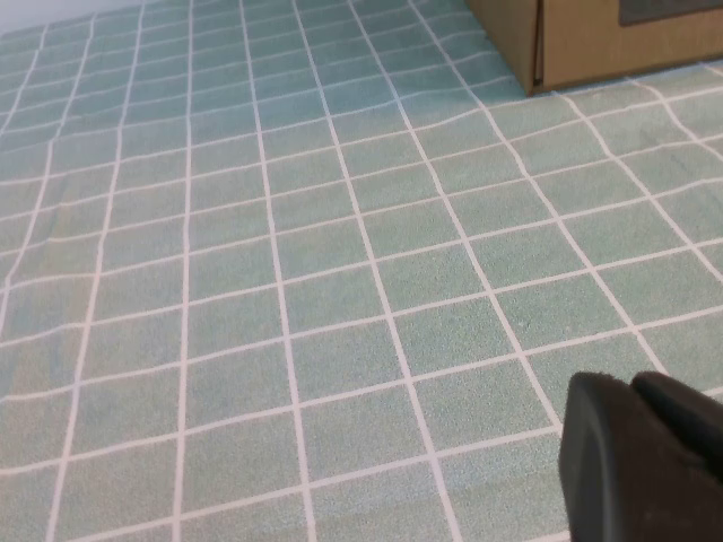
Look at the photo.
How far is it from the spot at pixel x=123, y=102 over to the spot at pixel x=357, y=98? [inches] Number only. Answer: 6.0
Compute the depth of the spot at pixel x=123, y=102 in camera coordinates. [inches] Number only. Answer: 17.1
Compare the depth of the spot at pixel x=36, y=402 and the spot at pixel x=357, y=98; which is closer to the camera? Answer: spot at pixel x=36, y=402
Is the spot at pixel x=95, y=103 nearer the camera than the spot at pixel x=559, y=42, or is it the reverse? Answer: spot at pixel x=559, y=42
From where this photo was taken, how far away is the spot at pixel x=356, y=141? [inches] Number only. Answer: 14.1
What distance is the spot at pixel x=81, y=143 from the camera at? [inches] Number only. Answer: 15.7
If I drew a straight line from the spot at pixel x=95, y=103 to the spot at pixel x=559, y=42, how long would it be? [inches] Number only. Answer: 11.2
